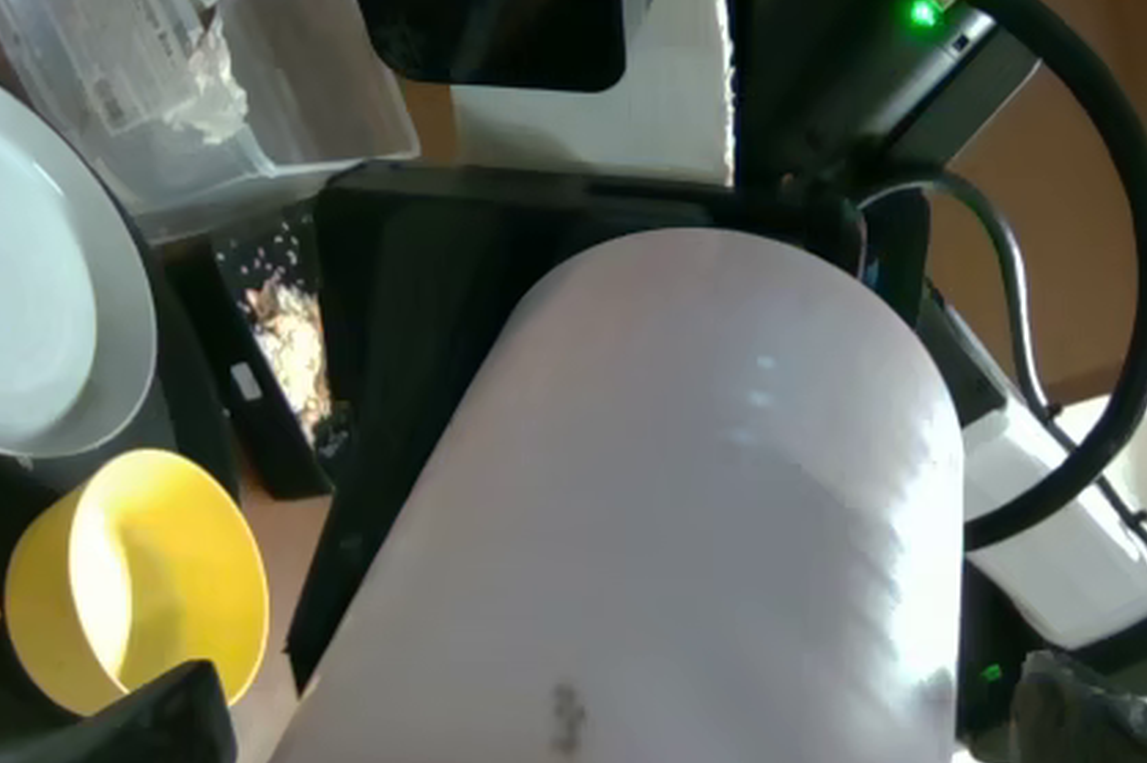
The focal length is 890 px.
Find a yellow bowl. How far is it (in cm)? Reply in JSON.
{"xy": [135, 591], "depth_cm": 42.0}
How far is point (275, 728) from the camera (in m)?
0.495
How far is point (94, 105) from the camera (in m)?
0.478
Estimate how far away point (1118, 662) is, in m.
0.379
